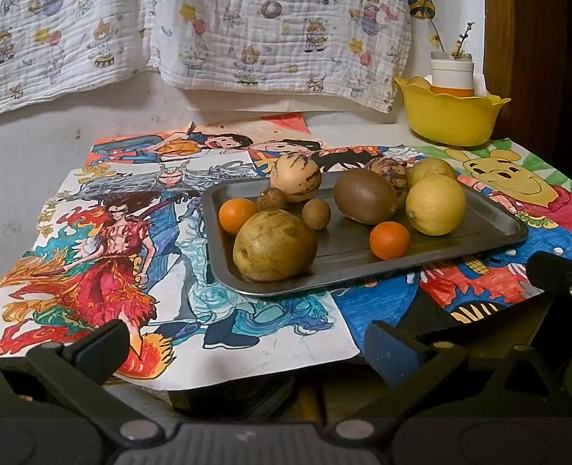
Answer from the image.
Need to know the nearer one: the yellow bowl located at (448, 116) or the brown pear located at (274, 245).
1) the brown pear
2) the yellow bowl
1
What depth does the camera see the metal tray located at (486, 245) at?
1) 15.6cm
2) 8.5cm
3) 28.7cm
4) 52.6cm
3
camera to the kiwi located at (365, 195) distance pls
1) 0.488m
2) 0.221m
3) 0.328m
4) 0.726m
3
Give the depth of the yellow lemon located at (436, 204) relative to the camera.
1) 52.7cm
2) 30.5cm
2
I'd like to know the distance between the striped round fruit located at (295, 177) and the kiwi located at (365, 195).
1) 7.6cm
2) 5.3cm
1
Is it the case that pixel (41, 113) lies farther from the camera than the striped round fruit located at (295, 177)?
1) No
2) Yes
2
